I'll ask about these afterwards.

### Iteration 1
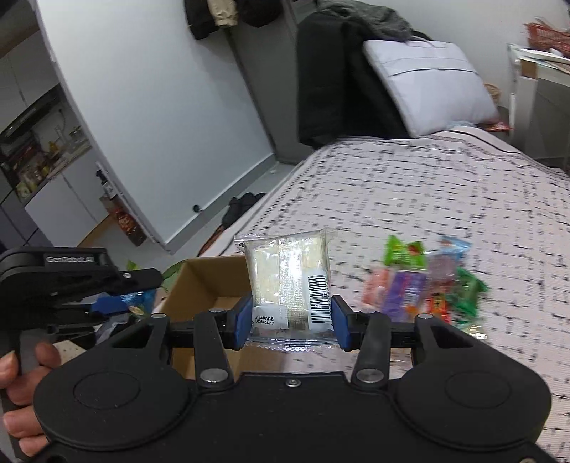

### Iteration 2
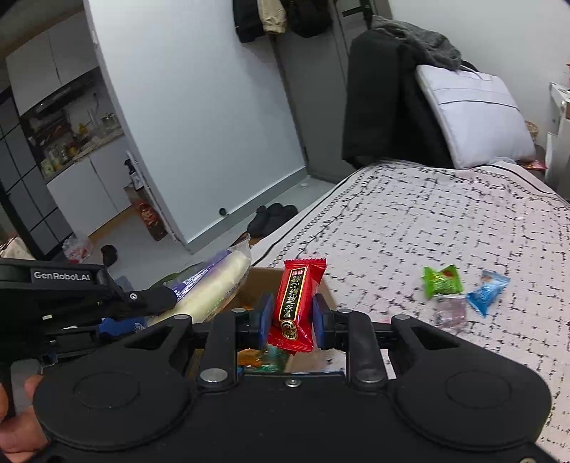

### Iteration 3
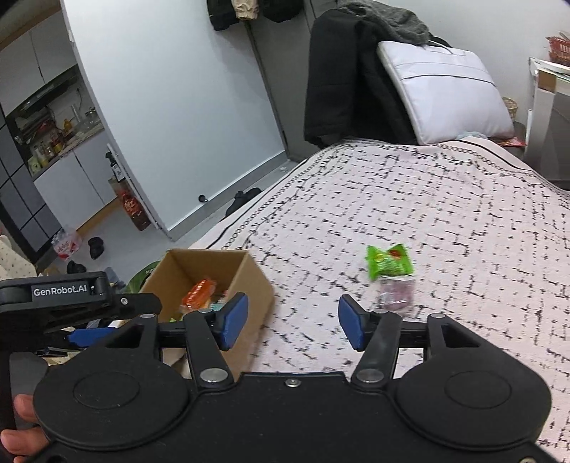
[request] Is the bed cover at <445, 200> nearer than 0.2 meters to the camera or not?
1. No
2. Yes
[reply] 1. No
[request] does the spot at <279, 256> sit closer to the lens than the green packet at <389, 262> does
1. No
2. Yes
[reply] 1. No
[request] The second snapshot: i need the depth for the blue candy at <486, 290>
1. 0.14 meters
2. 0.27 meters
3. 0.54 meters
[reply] 2. 0.27 meters
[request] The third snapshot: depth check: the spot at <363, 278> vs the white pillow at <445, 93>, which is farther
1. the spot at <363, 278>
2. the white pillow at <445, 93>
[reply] 2. the white pillow at <445, 93>
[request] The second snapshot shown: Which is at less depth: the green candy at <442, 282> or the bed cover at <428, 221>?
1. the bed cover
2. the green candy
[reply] 2. the green candy
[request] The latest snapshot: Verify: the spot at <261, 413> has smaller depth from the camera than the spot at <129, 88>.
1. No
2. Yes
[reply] 2. Yes
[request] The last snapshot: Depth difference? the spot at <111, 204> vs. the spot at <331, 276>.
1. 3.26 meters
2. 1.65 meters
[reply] 2. 1.65 meters
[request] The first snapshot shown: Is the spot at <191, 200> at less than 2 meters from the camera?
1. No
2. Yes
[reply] 2. Yes
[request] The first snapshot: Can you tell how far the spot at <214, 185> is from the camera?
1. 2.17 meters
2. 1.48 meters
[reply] 2. 1.48 meters
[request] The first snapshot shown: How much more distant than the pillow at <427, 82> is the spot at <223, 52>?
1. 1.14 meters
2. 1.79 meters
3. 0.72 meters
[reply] 3. 0.72 meters
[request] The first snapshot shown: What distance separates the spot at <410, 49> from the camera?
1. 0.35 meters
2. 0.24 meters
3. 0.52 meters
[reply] 3. 0.52 meters
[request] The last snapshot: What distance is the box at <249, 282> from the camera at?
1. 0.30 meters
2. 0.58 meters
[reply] 1. 0.30 meters
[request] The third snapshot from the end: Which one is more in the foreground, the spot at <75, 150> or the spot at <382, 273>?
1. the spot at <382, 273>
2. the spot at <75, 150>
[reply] 1. the spot at <382, 273>
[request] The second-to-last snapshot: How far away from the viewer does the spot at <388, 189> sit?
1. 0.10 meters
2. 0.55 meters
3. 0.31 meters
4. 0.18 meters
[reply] 2. 0.55 meters
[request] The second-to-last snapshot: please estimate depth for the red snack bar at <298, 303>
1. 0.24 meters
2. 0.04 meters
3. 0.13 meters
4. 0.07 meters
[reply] 3. 0.13 meters
